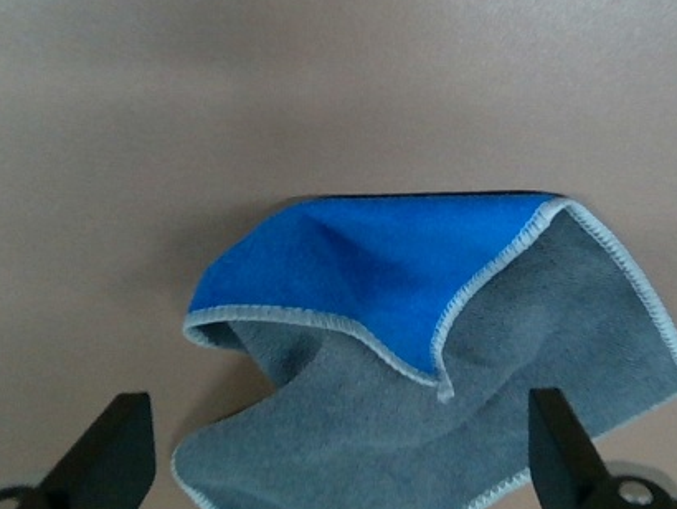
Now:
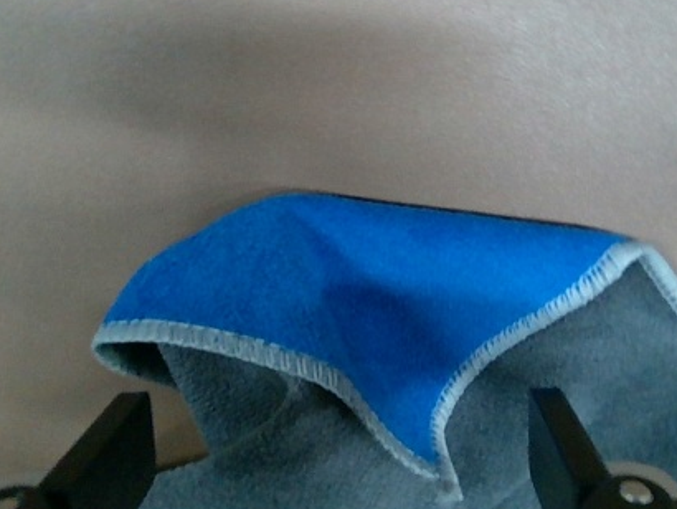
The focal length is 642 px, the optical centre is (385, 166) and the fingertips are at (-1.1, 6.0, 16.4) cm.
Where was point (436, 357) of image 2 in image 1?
[429, 302]
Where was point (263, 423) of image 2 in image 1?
[309, 363]
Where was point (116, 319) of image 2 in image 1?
[197, 309]
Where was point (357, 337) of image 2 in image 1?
[367, 296]
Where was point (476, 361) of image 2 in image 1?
[458, 300]
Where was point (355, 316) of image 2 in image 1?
[364, 281]
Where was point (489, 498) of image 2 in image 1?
[481, 395]
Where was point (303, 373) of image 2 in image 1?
[331, 326]
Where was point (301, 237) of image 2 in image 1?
[316, 232]
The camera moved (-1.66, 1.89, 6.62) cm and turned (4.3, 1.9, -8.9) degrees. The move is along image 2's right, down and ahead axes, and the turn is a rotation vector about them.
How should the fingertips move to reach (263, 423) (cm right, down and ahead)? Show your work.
Match in image 1: (309, 363)
Lens distortion: small, but the point shifts too little to triangulate reliably
Depth ≈ 16.6 cm
Right of the camera = (x - centre x) · depth / focal length = (263 - 385) · 16.6 / 642 = -3.2 cm
Down from the camera = (y - centre y) · depth / focal length = (423 - 166) · 16.6 / 642 = 6.6 cm
From the fingertips = (right, down, depth) - fingertips = (-3.2, 6.6, 16.6) - (-1.1, 6.0, 16.4) = (-2.1, 0.6, 0.2) cm
If I closed now, would that point be between the fingertips? maybe
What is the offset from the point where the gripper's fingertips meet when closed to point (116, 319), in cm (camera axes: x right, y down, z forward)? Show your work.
Match in image 1: (197, 309)
Lens distortion: small
Corrected for the turn = (197, 309) rotated by (-4.3, -1.9, 8.9) degrees = (146, 329)
Parallax in x = 146 - 116 = 30 px
Pixels from centre = 146 - 385 = -239 px
Depth = (focal length · move right - pixels from centre · move ahead) / parallax = (642 · (-1.66) - (-239) · 6.62) / 30 = (-1065.72 - (-1582.18)) / 30 = 516.46 / 30 = 17.2 cm
Right of the camera = (x - centre x) · depth / focal length = (116 - 385) · 17.2 / 642 = -7.2 cm
Down from the camera = (y - centre y) · depth / focal length = (319 - 166) · 17.2 / 642 = 4.1 cm
From the fingertips = (right, down, depth) - fingertips = (-7.2, 4.1, 17.2) - (-1.1, 6.0, 16.4) = (-6.1, -1.9, 0.8) cm
If I closed now, would that point be between the fingertips? no
